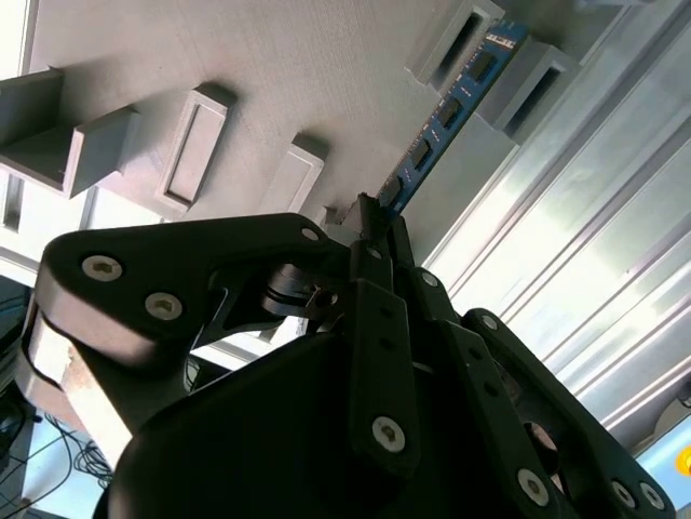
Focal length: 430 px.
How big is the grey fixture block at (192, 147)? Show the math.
Real size ≈ 6.1 cm
Edges: (170, 206), (215, 87)
Apparent size = √((215 - 170)² + (206 - 87)²) = 127 px
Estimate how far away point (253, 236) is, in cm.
10.6
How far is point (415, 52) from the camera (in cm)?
17.7
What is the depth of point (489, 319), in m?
0.127
